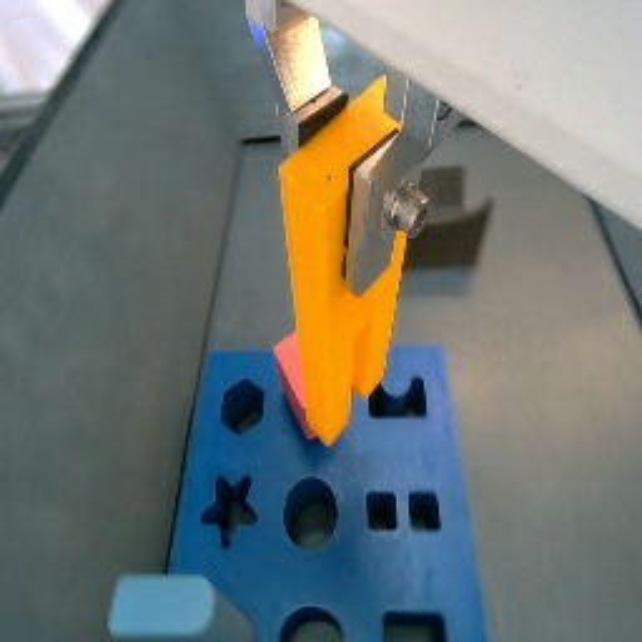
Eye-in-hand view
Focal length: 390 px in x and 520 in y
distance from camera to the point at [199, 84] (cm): 60
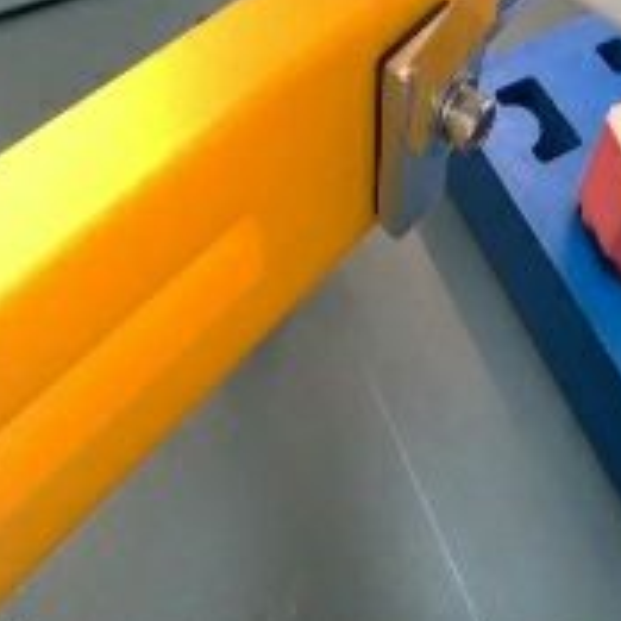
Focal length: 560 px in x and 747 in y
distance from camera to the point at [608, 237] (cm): 27
